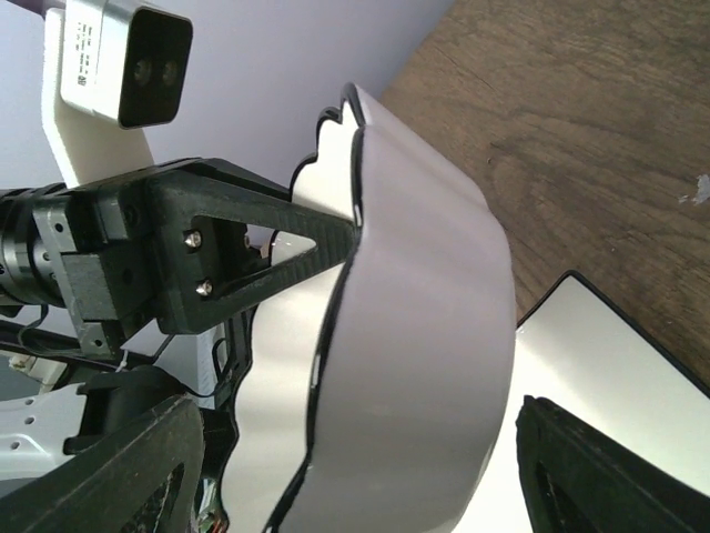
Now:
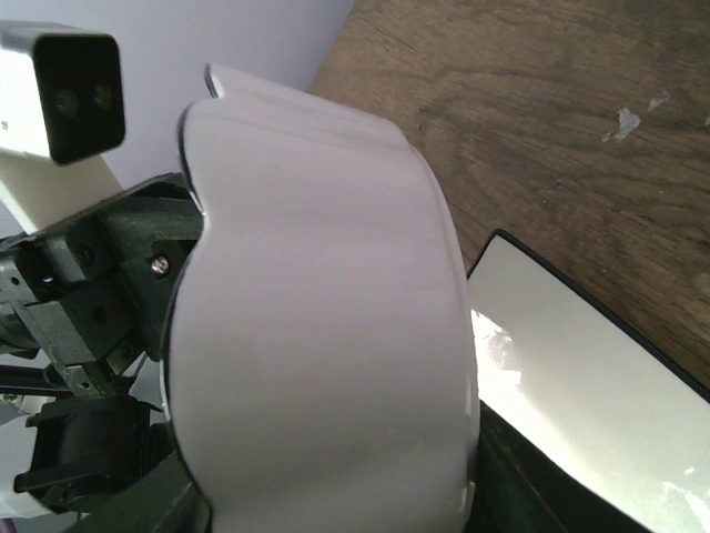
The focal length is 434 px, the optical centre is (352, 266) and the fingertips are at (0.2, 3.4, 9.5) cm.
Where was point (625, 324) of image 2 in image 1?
[690, 375]
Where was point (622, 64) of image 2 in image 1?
[705, 134]
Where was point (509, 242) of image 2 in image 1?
[582, 283]
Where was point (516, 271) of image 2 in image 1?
[586, 311]
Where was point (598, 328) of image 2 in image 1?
[663, 375]
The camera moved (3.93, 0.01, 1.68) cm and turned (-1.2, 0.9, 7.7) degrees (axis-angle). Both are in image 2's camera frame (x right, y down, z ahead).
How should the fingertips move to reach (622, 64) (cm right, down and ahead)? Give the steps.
Match in image 1: (705, 134)
Lens distortion: small
With the camera's turn undone = (705, 134) rotated by (1.2, -0.9, -7.7) degrees = (675, 80)
Shift in x = 675 - 622 = 53 px
Pixels from centre = 675 - 352 = 323 px
Depth = (focal length × move right - pixels from centre × move ahead) / shift = (434 × 3.93 - 323 × 1.68) / 53 = (1705.62 - 542.64) / 53 = 1162.98 / 53 = 21.9 cm
Right of the camera ≈ 13.8 cm
Down from the camera ≈ -10.3 cm
Offset = (right, down, depth) - fingertips = (13.8, -10.3, 21.9) - (0.2, 3.4, 9.5) = (13.6, -13.7, 12.4) cm
Between the fingers? no
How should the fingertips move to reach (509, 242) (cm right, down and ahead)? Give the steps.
Match in image 1: (582, 283)
Lens distortion: small
With the camera's turn undone = (582, 283) rotated by (1.2, -0.9, -7.7) degrees = (573, 244)
Shift in x = 573 - 509 = 64 px
Pixels from centre = 573 - 352 = 221 px
Depth = (focal length × move right - pixels from centre × move ahead) / shift = (434 × 3.93 - 221 × 1.68) / 64 = (1705.62 - 371.28) / 64 = 1334.34 / 64 = 20.8 cm
Right of the camera = (x - centre x) × depth / focal length = (509 - 352) × 20.8 / 434 = 7.5 cm
Down from the camera = (y - centre y) × depth / focal length = (242 - 266) × 20.8 / 434 = -1.2 cm
Offset = (right, down, depth) - fingertips = (7.5, -1.2, 20.8) - (0.2, 3.4, 9.5) = (7.3, -4.6, 11.3) cm
Between the fingers? no
